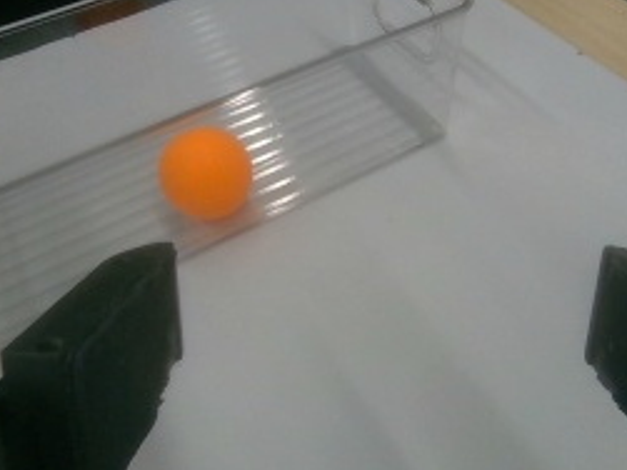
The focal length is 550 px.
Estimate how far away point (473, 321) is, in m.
0.217
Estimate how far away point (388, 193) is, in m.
0.258
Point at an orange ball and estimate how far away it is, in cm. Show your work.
Pixel: (203, 163)
Edges: (161, 173), (251, 173)
Apparent span = 251 - 161 = 90 px
Physical span ~ 3.7 cm
Distance from the camera = focal length * physical span / apparent span = 550 * 3.7 / 90 = 22.6 cm
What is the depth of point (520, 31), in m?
0.330
